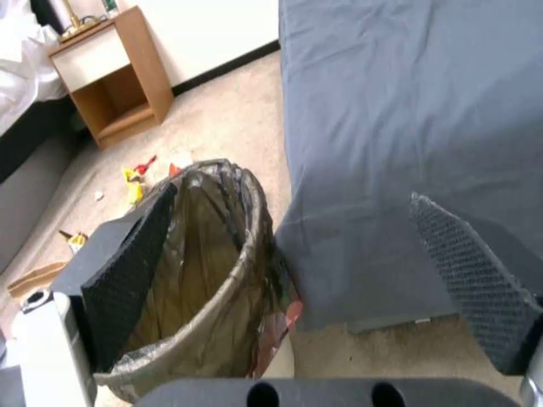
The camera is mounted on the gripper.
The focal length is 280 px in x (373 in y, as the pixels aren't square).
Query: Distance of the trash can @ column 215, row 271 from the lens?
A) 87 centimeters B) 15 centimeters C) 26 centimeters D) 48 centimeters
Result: D
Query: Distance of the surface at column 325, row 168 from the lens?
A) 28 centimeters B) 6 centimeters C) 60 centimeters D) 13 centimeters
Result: A
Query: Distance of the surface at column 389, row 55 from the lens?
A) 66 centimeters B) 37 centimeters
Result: B
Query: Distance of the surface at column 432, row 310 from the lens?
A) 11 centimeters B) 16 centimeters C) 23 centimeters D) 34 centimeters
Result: D
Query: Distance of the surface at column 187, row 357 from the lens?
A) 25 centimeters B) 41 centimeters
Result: A
